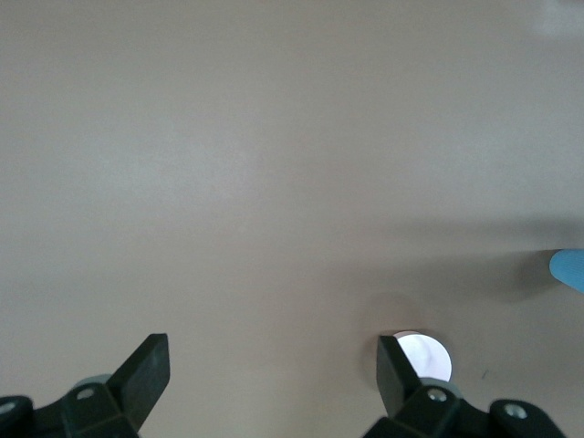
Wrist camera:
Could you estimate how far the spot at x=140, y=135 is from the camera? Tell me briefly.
It's 58.8 centimeters away.

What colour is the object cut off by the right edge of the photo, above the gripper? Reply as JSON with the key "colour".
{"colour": "blue"}

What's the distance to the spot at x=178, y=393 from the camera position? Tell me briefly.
Its depth is about 62.3 centimeters.

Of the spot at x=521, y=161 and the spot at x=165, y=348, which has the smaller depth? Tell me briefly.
The spot at x=165, y=348, by the look of it.

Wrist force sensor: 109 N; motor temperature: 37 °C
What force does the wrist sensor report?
109 N

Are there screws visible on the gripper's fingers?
Yes, screws can be seen on them.

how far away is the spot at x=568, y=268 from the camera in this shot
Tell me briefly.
Its depth is about 55.1 centimeters.

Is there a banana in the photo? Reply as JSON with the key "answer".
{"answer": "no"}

